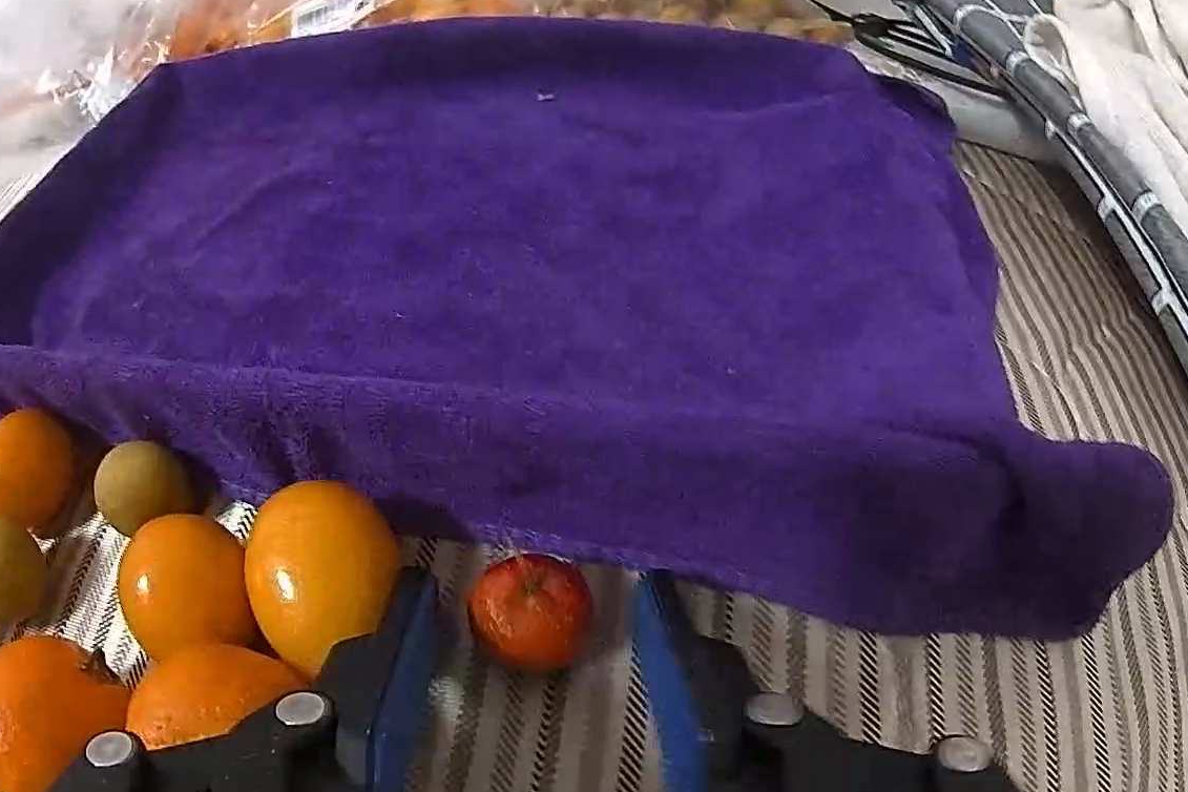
Input: Before the grasp: does the small red-orange fruit seen at (532, 612) fit within a 1 centimeter grip aperture? (Y/N)
Output: N
Input: At what distance from the camera does the purple towel seen at (523, 294) appear?
Output: 17.6 centimeters
Input: Q: distance between the purple towel seen at (523, 294) and the small red-orange fruit seen at (532, 612)?
Output: 9.5 centimeters
